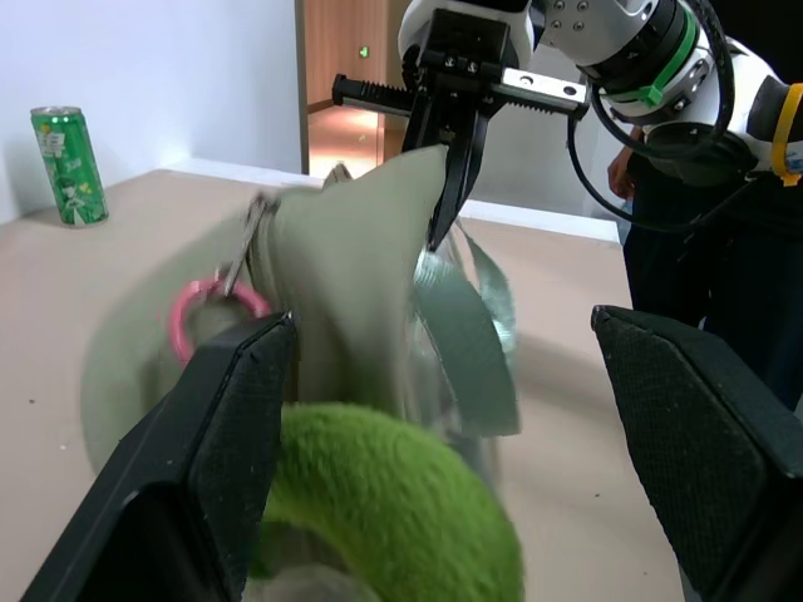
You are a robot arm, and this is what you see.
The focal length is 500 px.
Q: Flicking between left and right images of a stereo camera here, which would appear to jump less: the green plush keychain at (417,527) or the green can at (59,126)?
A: the green can
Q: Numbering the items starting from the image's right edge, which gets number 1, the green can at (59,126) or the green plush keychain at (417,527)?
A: the green plush keychain
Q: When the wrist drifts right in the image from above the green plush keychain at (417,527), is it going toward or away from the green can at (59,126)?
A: away from
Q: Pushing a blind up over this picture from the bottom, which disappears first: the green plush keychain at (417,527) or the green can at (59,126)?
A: the green plush keychain
